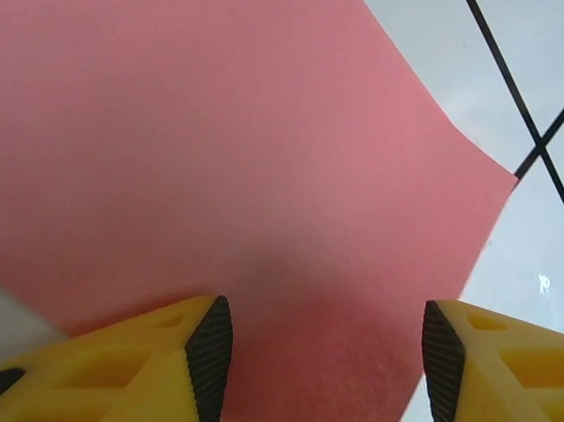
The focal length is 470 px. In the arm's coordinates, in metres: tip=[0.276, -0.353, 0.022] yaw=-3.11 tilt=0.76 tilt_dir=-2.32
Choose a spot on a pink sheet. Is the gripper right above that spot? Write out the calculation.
Pink sheet: at (185, 115)
Going straight down, the gripper lands at: (293, 305)
Offset right in the image ≈ -0.025 m
Offset up in the image ≈ 0.041 m
Image right, in the arm's axes = (cos(yaw), sin(yaw)) = (cos(-3.11), sin(-3.11)) = (-1.000, -0.032)
Image up, in the arm's axes = (-sin(yaw), cos(yaw)) = (0.032, -1.000)
Move = offset right × image right + offset up × image up = -0.025 × (-1.000, -0.032) + 0.041 × (0.032, -1.000) = (0.026, -0.040) m
New position = tip + move = (0.276, -0.353) + (0.026, -0.040) = (0.302, -0.393) m
Distance to move = √(0.026² + (-0.040)²) = 0.048 m
Lined up (within 0.02 m)? 0.048 ≥ 0.02, so no
